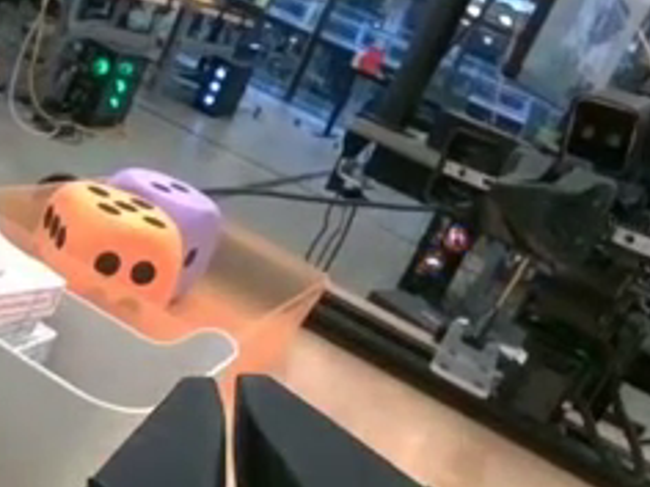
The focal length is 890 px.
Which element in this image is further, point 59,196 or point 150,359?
point 59,196

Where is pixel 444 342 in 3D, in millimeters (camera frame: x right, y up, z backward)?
(100, -87, -816)

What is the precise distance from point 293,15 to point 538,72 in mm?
4015

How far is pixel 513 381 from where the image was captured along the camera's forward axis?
2.536 feet

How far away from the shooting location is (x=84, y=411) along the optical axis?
324 mm

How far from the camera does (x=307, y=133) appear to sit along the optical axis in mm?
4986

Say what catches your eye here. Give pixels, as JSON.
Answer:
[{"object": "clear bin", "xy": [37, 383]}]

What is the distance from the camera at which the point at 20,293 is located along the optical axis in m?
0.396

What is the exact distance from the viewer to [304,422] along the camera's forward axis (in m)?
0.090

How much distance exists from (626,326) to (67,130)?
4.204 m

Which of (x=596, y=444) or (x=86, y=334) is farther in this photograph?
(x=596, y=444)

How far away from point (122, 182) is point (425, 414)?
29.1 cm

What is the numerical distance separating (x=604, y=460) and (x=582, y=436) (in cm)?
3.5

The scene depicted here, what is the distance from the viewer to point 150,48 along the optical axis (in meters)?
4.773

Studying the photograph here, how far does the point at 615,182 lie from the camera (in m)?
0.582

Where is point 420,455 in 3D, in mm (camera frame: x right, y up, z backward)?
(61, -144, -631)

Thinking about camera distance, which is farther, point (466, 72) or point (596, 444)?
point (466, 72)

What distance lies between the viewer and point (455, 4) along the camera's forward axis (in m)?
1.216
